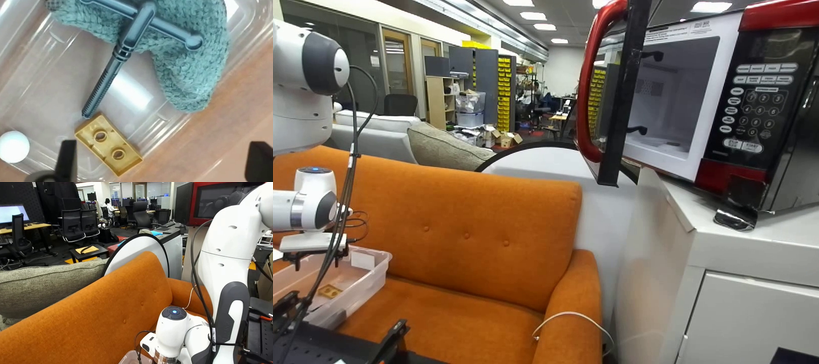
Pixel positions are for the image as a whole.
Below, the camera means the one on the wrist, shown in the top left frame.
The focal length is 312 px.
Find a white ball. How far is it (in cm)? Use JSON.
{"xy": [12, 147], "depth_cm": 36.0}
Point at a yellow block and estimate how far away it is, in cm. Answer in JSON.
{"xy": [108, 145], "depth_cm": 36.9}
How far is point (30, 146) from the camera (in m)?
0.38
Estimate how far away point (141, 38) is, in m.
0.26
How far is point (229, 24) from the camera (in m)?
0.33
